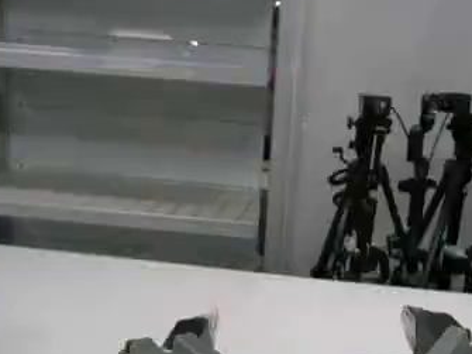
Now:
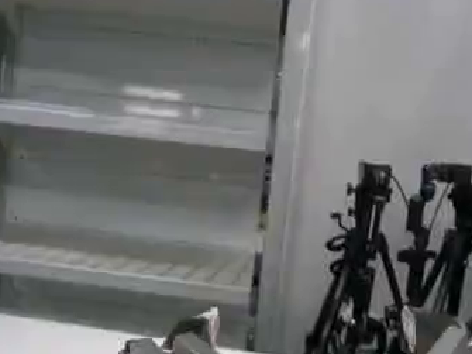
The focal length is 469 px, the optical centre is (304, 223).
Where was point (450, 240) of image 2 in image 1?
[449, 170]
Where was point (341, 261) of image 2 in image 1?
[344, 194]
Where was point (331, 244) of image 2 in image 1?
[333, 178]
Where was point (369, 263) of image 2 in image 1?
[371, 193]
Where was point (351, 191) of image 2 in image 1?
[351, 124]
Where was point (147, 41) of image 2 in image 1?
out of view
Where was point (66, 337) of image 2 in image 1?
[92, 267]
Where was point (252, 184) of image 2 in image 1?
[254, 120]
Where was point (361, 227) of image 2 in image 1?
[362, 159]
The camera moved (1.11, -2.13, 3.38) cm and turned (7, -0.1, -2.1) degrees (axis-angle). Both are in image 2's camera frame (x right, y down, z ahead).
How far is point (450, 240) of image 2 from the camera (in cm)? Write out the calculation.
Match in image 1: (449, 170)
Lens distortion: small
Corrected for the turn = (449, 170) rotated by (-7, 0.1, 2.1) degrees = (450, 233)
Shift in y = 233 − 240 = -7 px, too small to triangulate
Depth by eye ≈ 122.6 cm
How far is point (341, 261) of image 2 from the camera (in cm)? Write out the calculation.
Match in image 1: (344, 194)
Lens distortion: small
Corrected for the turn = (344, 194) rotated by (-7, 0.1, 2.1) degrees = (345, 253)
Shift in y = 253 − 261 = -8 px, too small to triangulate
Depth by eye ≈ 116.2 cm
